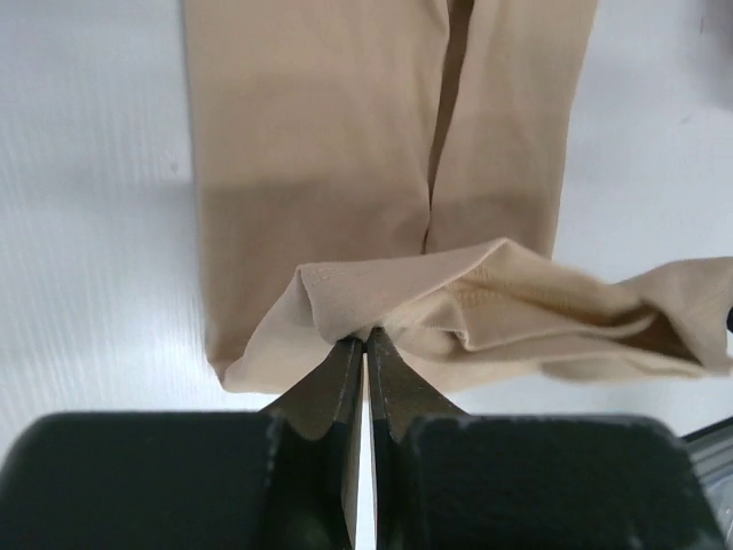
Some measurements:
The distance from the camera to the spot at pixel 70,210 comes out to 8.0 inches.
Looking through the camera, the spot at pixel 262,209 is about 9.3 inches away.
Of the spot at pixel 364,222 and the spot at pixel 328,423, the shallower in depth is the spot at pixel 328,423.
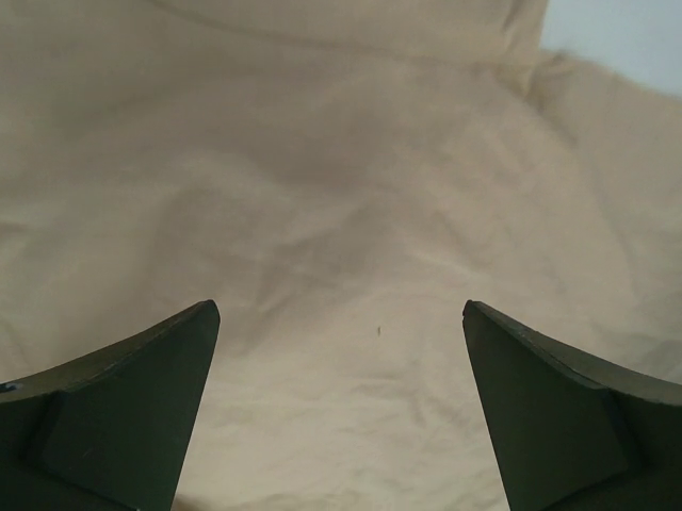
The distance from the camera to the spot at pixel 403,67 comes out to 8.0 inches.
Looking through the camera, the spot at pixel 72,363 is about 3.6 inches away.
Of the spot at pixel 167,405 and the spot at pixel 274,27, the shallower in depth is the spot at pixel 167,405.
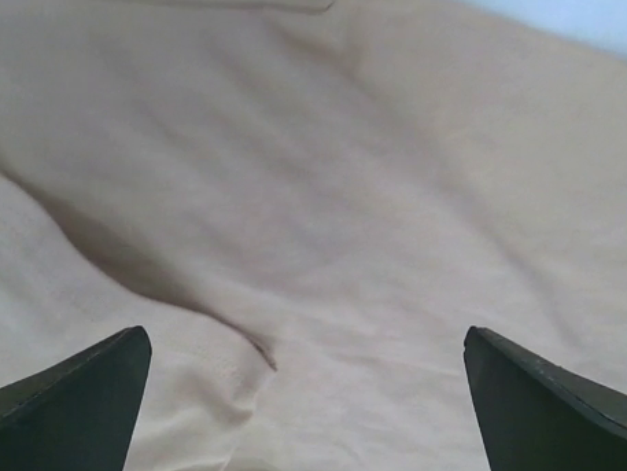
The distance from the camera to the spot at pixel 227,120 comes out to 7.3 inches.
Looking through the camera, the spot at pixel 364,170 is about 7.9 inches away.
